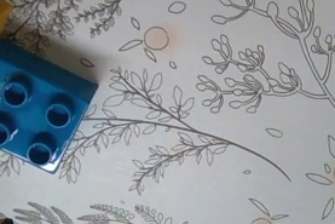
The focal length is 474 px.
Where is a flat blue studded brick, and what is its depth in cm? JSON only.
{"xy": [24, 115], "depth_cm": 16.4}
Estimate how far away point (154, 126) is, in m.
0.185
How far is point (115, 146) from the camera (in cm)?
18.7
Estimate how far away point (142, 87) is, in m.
0.181
